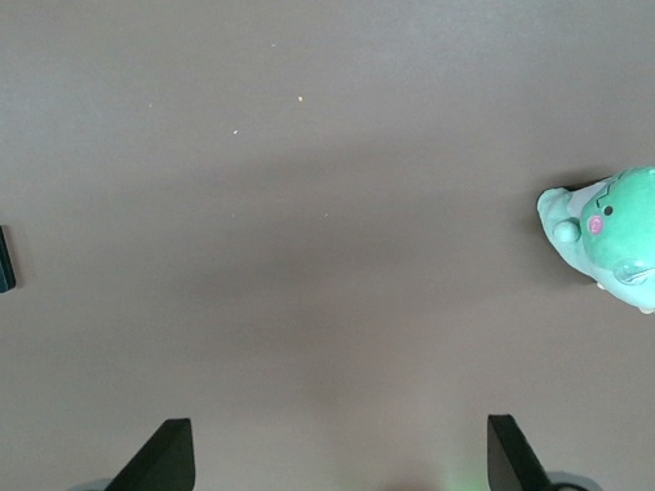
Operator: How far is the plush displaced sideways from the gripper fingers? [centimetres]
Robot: 22.7 cm right
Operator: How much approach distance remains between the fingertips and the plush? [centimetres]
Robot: 24.7 cm
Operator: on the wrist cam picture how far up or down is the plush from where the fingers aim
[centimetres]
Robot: 4.3 cm up
